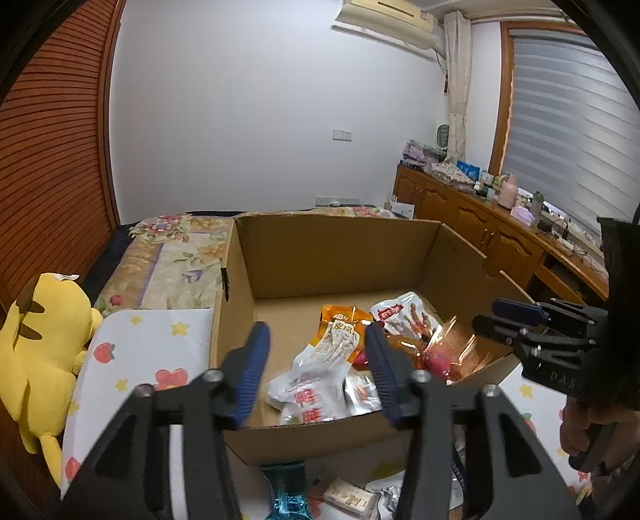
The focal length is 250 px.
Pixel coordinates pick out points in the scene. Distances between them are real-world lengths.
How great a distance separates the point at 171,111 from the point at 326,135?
126.3 cm

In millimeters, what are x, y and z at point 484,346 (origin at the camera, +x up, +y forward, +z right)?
(-104, 251, 214)

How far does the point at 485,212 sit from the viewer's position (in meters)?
1.24

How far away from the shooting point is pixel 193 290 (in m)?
0.72

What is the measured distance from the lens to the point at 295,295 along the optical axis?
1.139ft

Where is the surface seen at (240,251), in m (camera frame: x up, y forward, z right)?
(0.017, 0.281, -0.091)

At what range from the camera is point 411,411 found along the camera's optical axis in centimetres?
6.0

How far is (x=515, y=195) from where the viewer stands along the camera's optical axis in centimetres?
117.3

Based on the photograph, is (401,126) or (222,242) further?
(401,126)

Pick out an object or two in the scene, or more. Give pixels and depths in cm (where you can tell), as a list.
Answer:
- fruit-print bed cover [148,343]: 24.0 cm
- teal packet [288,492]
- open cardboard box [339,241]: 31.8 cm
- yellow plush toy [43,331]
- wooden cabinet [479,228]: 130.7 cm
- shiny copper packet [453,343]

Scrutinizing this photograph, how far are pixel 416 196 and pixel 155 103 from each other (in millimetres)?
2259

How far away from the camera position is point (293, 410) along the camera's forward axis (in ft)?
0.63

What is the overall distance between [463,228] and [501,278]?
4.790ft

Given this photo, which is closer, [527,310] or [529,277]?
[527,310]

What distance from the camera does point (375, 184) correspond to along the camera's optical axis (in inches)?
85.30

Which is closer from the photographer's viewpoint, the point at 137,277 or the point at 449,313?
the point at 449,313

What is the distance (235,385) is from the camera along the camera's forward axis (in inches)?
2.66

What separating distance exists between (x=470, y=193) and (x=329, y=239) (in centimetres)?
162.8
